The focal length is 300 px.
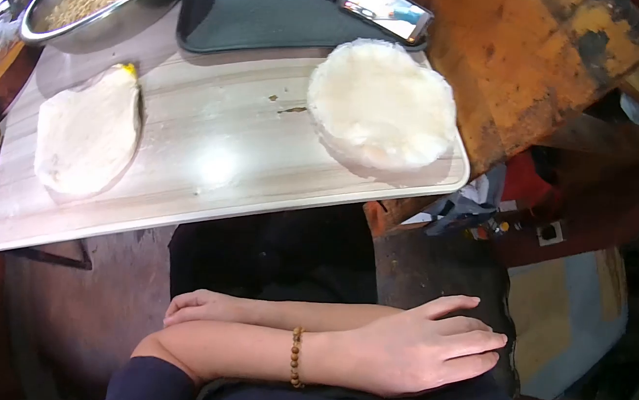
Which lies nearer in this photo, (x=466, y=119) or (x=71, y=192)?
(x=71, y=192)

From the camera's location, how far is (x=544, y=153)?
67.0 centimetres

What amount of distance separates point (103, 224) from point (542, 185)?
41.28 inches

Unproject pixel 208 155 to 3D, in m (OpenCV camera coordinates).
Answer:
(-0.145, -0.060, 0.371)

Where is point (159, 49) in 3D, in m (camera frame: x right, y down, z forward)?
(-0.268, -0.262, 0.411)

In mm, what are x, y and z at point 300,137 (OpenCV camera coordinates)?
(-25, -85, 399)

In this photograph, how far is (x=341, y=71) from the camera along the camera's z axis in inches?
15.67

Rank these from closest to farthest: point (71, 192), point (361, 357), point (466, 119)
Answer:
point (361, 357) < point (71, 192) < point (466, 119)

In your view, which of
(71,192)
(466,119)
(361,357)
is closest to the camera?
(361,357)

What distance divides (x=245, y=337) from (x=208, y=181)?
197 millimetres

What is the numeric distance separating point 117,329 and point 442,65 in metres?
1.299

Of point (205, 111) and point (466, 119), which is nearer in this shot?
point (205, 111)

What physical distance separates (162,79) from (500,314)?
148.0 cm

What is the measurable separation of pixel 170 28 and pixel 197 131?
0.228 meters

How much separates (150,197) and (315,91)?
0.259 m

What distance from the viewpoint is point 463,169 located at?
42.7 cm

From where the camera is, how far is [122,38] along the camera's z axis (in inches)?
15.73

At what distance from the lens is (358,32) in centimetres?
46.9

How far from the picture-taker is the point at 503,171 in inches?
27.88

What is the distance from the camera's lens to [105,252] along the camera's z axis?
939 mm

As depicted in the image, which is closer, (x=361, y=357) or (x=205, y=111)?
(x=361, y=357)

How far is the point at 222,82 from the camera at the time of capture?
0.408 m

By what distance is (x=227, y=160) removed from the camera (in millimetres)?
374
